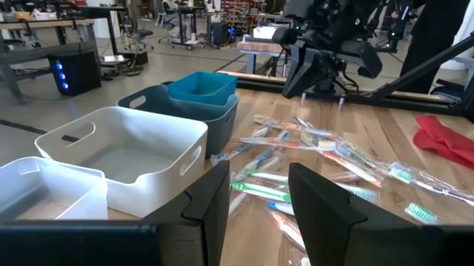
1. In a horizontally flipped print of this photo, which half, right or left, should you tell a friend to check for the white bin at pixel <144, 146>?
Right
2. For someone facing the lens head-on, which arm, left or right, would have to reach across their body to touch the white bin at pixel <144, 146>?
Left
